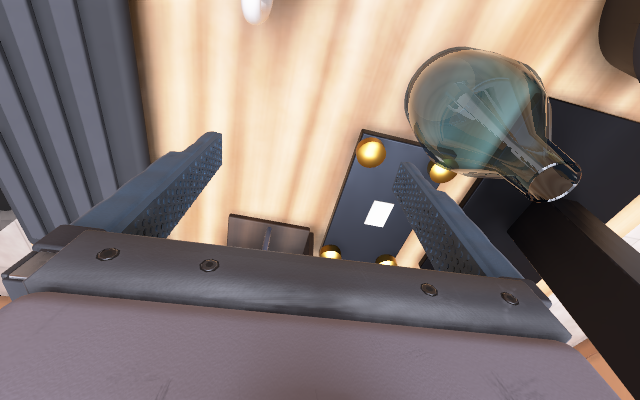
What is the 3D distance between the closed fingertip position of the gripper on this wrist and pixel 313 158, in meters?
0.089

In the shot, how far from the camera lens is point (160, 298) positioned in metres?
0.061

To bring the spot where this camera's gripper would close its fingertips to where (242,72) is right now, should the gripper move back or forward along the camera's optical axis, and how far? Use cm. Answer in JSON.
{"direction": "forward", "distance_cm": 3.7}

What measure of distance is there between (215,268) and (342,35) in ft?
0.727

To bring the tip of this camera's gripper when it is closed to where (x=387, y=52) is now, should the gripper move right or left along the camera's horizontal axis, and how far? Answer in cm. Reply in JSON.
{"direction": "right", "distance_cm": 6.3}

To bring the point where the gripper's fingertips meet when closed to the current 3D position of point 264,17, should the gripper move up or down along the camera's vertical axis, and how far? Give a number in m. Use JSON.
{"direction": "up", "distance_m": 0.084}

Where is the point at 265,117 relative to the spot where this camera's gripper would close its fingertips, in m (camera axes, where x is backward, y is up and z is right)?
(-0.061, 0.052, -0.046)

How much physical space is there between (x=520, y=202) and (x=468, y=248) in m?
0.254

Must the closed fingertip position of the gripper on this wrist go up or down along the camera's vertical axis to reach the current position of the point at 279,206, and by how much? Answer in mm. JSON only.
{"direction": "down", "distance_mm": 35}

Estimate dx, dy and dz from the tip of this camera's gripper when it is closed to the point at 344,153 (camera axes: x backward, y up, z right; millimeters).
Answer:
(-84, 21, 32)

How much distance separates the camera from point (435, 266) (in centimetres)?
14.0

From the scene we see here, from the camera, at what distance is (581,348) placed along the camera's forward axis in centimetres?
202.0

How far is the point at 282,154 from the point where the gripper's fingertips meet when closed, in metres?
0.094

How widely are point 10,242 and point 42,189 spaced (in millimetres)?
1745

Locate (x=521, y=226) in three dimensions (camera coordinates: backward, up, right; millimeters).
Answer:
(-320, -30, 230)

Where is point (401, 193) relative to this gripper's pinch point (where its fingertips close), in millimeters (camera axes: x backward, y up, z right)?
(9, -23, 63)

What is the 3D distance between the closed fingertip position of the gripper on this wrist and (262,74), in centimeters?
10.1

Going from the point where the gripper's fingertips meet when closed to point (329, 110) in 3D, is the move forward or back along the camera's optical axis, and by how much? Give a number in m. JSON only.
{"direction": "forward", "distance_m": 0.057}

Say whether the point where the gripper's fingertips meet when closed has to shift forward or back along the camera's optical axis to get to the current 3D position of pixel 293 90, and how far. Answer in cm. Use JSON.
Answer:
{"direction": "forward", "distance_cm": 4.6}

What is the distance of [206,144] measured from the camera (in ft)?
0.560
